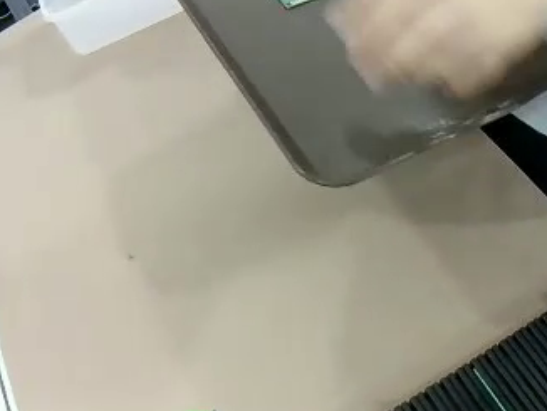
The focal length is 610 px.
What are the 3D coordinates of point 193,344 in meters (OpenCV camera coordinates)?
(-0.080, 0.135, 0.577)

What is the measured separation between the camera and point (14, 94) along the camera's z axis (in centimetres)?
88.0

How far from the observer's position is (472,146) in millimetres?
642

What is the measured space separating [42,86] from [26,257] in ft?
1.011

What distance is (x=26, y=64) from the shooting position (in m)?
0.918

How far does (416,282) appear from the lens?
0.563m

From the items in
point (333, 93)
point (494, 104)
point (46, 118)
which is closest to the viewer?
point (494, 104)

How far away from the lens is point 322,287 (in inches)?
22.92

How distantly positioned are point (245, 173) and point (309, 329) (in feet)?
0.683

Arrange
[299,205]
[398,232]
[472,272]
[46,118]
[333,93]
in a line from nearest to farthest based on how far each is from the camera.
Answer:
[333,93], [472,272], [398,232], [299,205], [46,118]

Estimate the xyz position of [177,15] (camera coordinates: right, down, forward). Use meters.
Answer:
(-0.154, -0.291, 0.891)

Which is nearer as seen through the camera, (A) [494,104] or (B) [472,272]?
(A) [494,104]

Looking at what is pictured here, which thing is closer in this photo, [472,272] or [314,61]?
[314,61]

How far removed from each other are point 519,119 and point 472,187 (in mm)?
129

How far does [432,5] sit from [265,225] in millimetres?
332

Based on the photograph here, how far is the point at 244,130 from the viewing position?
72.4 centimetres

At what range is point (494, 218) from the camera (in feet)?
1.915

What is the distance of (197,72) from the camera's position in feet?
2.634

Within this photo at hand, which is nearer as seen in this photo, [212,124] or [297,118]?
[297,118]

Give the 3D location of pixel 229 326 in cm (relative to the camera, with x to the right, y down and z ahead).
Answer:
(-4.5, 11.7, 58.0)

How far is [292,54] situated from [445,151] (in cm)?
22.4

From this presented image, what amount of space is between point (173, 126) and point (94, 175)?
116 millimetres

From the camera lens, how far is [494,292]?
53.8cm
